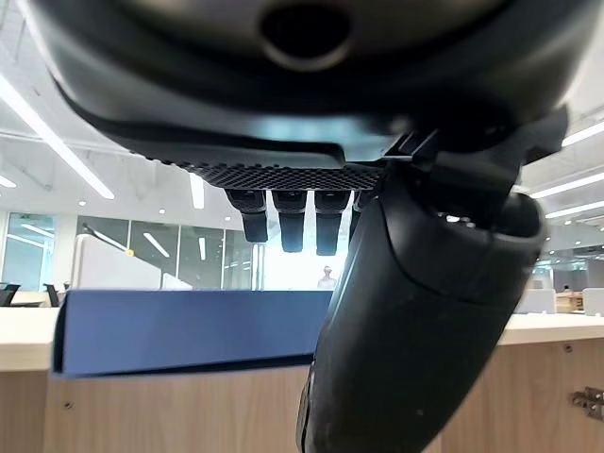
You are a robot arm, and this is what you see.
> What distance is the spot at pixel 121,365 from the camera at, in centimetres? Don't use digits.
eleven centimetres
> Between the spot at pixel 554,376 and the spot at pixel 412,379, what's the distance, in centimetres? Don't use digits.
fifty-eight centimetres
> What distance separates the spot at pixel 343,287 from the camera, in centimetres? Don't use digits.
seven centimetres
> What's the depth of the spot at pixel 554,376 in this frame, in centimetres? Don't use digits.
forty-six centimetres
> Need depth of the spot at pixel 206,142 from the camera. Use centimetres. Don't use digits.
six centimetres
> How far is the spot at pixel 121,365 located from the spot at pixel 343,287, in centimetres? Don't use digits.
ten centimetres
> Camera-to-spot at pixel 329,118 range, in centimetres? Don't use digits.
five centimetres
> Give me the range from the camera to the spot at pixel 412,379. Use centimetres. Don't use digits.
seven centimetres
